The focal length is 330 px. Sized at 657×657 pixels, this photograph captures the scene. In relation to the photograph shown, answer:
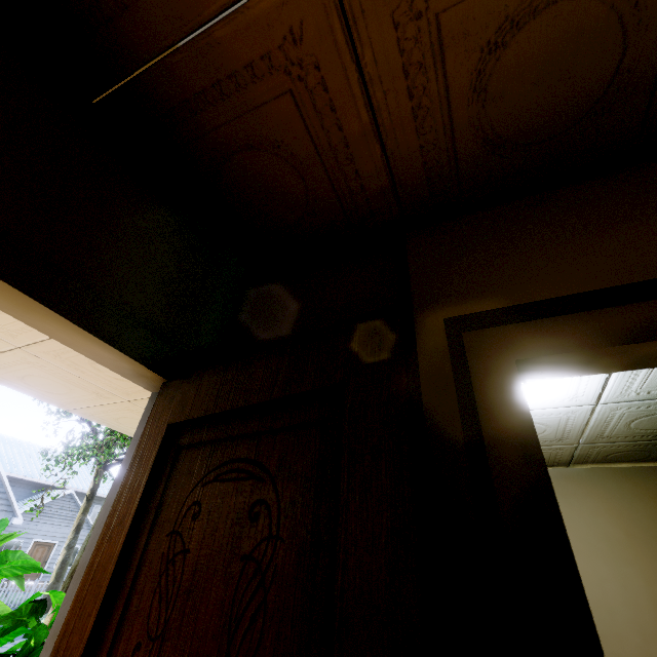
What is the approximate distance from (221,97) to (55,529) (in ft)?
108

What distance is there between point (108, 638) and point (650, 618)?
466 centimetres

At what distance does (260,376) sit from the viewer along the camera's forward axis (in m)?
0.90

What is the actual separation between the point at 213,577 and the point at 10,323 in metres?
2.57

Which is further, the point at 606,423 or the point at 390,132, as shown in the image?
the point at 606,423

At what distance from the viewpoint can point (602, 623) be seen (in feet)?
10.4

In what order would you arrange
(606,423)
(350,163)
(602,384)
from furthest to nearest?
(606,423)
(602,384)
(350,163)

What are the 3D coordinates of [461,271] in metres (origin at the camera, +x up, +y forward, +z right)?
(0.20, 1.15, 0.47)

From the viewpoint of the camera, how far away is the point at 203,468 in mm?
877

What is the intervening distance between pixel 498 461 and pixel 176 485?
2.79ft

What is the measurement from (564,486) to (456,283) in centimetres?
412

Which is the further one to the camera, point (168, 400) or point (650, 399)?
point (650, 399)

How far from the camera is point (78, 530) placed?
1641cm

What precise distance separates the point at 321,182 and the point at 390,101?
36cm

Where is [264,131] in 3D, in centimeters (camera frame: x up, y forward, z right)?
(68, 114, -22)

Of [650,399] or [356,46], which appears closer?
[356,46]

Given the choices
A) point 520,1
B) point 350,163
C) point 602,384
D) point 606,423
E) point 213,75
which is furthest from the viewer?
point 606,423

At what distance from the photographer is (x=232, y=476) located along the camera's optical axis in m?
0.80

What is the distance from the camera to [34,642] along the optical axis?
2.98m

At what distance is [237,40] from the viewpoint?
0.95 metres

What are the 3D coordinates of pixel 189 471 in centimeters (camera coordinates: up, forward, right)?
(-39, 90, -38)

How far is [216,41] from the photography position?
0.95m

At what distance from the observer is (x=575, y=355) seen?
894mm
